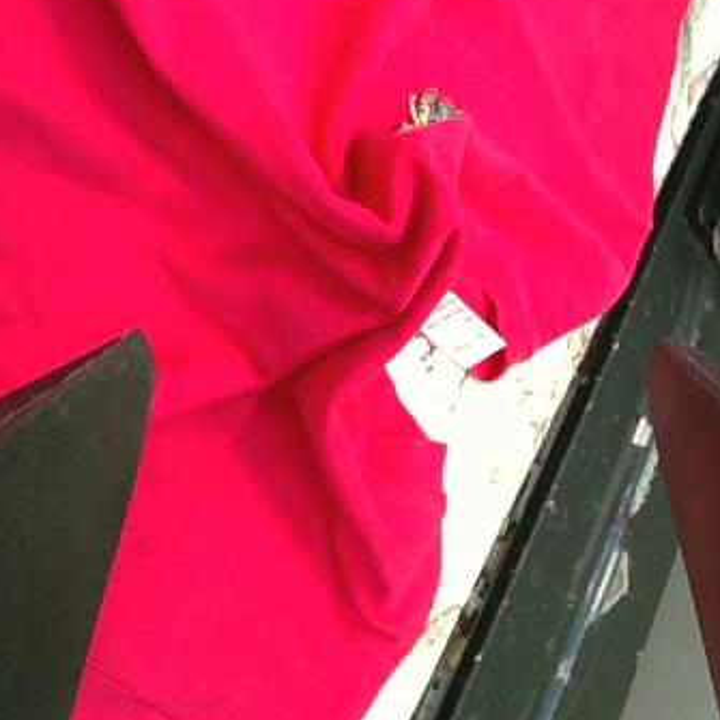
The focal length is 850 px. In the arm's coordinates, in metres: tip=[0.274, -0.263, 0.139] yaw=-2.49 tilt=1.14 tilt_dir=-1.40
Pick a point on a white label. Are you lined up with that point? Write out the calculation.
White label: at (463, 336)
Going straight down, the gripper lands at: (106, 340)
Gap right in the picture ≈ 0.109 m
Gap up in the picture ≈ 0.000 m
Picture right, in the arm's axes = (cos(yaw), sin(yaw)) = (cos(-2.49), sin(-2.49)) = (-0.795, -0.606)
Picture up, in the arm's axes = (-sin(yaw), cos(yaw)) = (0.606, -0.795)
Move = gap right × picture right + gap up × picture up = 0.109 × (-0.795, -0.606) + 0.000 × (0.606, -0.795) = (-0.087, -0.066) m
New position = tip + move = (0.274, -0.263) + (-0.087, -0.066) = (0.187, -0.329) m
Distance to move = √((-0.087)² + (-0.066)²) = 0.109 m
Lined up (within 0.02 m)? 0.109 ≥ 0.02, so no
